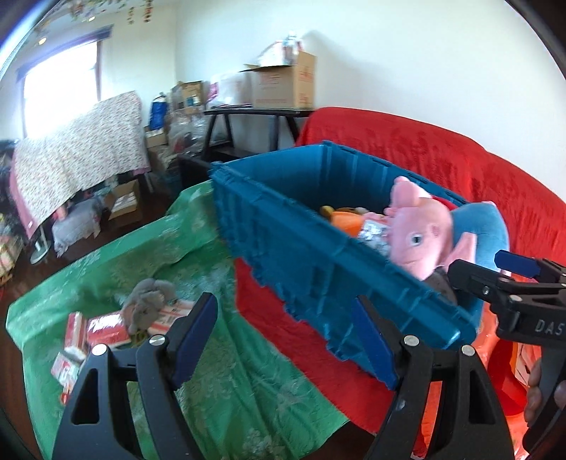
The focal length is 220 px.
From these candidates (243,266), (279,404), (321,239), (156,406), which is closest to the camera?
(156,406)

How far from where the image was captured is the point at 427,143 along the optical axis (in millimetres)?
527

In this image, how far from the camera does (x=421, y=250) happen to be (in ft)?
0.710

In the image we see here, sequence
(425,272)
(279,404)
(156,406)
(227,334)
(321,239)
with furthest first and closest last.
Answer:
(227,334)
(279,404)
(321,239)
(425,272)
(156,406)

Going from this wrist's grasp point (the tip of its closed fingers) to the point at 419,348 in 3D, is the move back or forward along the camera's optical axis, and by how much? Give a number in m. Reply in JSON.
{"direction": "back", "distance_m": 0.066}

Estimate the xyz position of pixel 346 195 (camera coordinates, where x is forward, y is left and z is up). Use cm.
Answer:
(66.0, -20.1, 13.6)

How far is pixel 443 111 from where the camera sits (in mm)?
574

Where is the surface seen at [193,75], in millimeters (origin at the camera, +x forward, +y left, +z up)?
(1721, 944, 1737)

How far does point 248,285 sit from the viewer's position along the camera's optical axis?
22.46 inches

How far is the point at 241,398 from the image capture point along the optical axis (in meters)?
0.337

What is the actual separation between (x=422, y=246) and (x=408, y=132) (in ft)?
1.833

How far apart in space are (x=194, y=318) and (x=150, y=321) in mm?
437

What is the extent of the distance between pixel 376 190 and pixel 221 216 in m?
0.425

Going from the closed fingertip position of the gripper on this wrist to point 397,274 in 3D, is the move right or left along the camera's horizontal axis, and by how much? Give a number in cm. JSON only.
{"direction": "right", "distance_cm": 12.5}

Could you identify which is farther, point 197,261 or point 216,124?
point 216,124

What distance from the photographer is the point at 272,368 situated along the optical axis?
39.5cm

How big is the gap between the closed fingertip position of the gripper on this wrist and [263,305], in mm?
413

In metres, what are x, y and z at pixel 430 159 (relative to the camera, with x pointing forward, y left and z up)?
(0.525, -0.453, 0.240)

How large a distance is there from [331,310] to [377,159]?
45.5cm

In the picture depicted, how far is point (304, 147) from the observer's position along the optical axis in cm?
63.1

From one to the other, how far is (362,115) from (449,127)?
36.9 centimetres

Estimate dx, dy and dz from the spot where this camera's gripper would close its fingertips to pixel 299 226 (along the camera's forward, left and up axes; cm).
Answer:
(16.7, -2.4, 5.0)

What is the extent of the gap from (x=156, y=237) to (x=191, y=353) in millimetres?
674

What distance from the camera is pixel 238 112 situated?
3.766 ft

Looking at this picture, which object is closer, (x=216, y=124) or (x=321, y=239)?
(x=321, y=239)

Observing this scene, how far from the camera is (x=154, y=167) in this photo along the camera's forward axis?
188.1 centimetres
